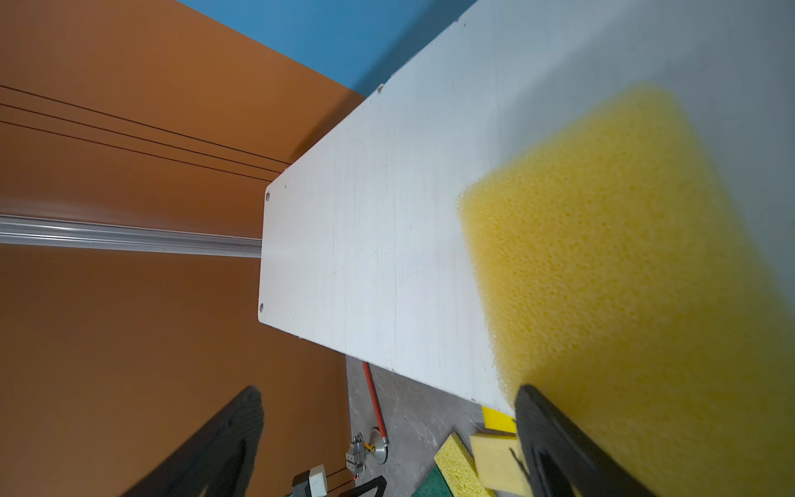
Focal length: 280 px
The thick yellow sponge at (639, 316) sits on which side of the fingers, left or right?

right

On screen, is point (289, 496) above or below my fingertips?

below

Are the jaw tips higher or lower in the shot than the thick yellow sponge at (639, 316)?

lower

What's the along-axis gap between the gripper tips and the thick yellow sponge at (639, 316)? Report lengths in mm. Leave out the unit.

9

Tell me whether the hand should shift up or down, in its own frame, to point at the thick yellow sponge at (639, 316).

up

